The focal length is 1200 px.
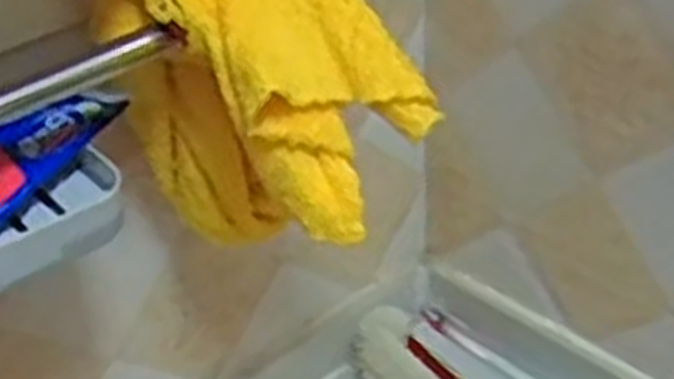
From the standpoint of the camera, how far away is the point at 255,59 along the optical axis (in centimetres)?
57.6

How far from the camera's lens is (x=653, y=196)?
2.583 ft

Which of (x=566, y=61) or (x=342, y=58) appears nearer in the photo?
(x=342, y=58)

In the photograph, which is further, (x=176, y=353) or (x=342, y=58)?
(x=176, y=353)

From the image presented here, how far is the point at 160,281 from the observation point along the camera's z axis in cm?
80.9

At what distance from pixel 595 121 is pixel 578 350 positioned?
0.20 meters

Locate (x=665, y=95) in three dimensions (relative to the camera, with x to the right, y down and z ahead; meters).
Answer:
(0.203, -0.058, 0.745)

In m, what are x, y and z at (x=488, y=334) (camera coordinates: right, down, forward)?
(0.122, 0.117, 0.960)

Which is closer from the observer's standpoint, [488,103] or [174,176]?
[174,176]

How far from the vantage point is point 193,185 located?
70.1cm

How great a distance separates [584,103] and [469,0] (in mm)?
112

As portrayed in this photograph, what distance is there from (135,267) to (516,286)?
0.30 meters

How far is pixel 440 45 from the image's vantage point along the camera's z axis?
2.876 feet

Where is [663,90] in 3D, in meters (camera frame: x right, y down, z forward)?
(0.202, -0.061, 0.744)

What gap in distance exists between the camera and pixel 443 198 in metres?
0.95

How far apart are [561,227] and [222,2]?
36.8cm

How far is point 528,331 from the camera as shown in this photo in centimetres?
93.1

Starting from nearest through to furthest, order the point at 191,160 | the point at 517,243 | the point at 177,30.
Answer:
1. the point at 177,30
2. the point at 191,160
3. the point at 517,243

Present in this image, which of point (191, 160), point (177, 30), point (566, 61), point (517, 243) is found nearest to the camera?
point (177, 30)

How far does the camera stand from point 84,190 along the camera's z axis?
0.63 meters

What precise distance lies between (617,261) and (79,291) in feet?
1.22

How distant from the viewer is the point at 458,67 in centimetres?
87.1

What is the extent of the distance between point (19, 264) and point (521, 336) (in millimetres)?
467
